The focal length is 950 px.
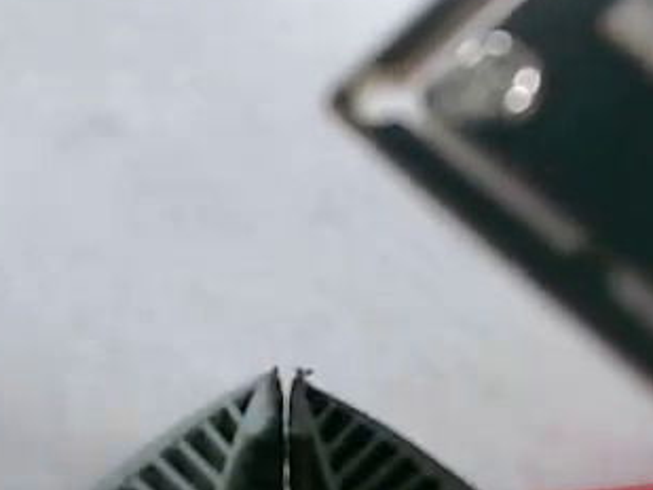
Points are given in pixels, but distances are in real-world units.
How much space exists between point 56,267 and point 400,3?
0.226 ft

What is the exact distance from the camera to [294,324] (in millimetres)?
150

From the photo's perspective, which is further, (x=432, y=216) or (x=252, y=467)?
(x=432, y=216)

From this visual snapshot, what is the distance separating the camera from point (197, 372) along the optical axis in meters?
0.149

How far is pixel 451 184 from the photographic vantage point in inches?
5.99

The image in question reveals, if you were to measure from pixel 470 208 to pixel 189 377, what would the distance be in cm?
5.2

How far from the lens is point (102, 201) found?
0.150 metres

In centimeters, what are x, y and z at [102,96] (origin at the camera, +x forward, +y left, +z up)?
(15.2, 3.5, 2.4)

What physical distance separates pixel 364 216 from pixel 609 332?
0.141 feet

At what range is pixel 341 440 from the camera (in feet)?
0.374

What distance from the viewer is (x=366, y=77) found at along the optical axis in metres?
0.153

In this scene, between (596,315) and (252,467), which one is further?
(596,315)

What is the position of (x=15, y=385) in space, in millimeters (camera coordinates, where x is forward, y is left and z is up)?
(148, 48, -22)

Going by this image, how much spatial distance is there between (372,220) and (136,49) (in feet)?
0.153

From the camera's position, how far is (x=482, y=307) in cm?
15.1

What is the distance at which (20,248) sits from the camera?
149mm

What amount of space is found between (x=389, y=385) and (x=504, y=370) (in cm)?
1.8

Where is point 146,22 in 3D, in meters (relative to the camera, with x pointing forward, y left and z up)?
(0.153, 0.029, 0.036)

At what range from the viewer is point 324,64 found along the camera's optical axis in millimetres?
153

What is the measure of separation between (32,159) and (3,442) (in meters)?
0.044
